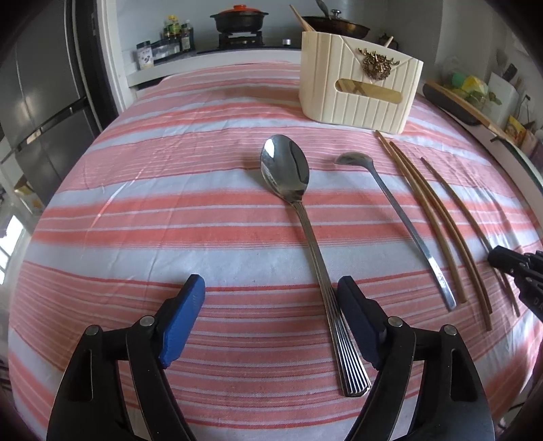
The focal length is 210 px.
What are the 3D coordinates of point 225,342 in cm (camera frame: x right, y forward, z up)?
(-2.4, 9.7, -6.2)

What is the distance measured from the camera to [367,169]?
7.05 inches

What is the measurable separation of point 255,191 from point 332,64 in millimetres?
181

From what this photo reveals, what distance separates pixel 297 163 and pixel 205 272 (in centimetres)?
11.0

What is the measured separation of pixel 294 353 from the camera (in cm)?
9.4

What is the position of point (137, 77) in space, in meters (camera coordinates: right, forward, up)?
(-0.458, 0.482, 0.513)

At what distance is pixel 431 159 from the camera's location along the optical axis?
214mm

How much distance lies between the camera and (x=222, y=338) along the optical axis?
0.098 m

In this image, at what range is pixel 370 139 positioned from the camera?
225 millimetres

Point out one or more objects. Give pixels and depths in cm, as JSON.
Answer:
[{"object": "large steel spoon", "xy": [302, 215], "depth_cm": 14.9}, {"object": "smaller spoon", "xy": [405, 218], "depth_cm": 14.8}]

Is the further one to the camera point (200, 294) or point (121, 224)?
point (121, 224)

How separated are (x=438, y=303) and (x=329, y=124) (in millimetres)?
241

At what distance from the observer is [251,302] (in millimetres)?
112

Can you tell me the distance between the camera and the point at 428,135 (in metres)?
0.261

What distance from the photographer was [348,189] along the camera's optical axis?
0.551 ft

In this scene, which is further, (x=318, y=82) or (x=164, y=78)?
(x=164, y=78)

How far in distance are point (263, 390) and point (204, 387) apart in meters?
0.030

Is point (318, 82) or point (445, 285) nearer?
point (445, 285)
